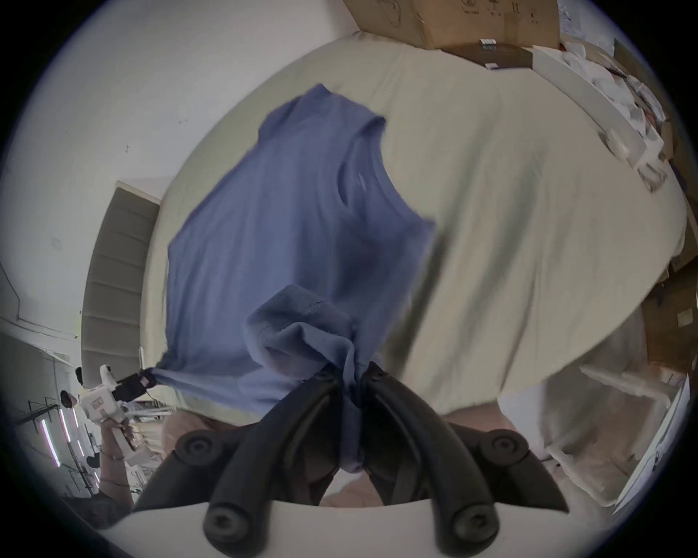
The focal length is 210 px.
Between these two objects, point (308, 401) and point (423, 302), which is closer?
point (308, 401)

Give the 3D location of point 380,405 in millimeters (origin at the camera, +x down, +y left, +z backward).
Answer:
(49, -12, -70)

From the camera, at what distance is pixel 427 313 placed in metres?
0.17

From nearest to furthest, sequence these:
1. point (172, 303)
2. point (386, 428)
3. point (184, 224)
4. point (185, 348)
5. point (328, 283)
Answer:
point (386, 428), point (328, 283), point (185, 348), point (172, 303), point (184, 224)

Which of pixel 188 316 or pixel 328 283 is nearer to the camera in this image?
pixel 328 283

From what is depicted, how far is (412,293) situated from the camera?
180 mm

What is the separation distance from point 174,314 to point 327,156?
1.643 feet

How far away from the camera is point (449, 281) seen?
170 millimetres

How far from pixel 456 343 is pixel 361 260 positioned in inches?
4.63

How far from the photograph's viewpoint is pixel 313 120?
28.9 centimetres

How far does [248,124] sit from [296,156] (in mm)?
383

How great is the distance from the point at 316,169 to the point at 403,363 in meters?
0.26

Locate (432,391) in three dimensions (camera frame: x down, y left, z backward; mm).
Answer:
(101, -75, -158)

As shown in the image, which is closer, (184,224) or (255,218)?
(255,218)

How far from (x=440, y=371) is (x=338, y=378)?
118 millimetres

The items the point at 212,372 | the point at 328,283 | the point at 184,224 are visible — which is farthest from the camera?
the point at 184,224

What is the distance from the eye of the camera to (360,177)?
0.22 meters

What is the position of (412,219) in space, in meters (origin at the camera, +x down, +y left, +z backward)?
(-0.061, -0.064, -0.196)

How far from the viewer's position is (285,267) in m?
0.24

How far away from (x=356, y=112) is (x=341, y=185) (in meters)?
0.15

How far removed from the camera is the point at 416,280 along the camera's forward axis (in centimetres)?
18.0

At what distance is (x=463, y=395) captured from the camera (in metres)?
0.15

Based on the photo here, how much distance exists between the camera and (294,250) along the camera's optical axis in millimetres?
239
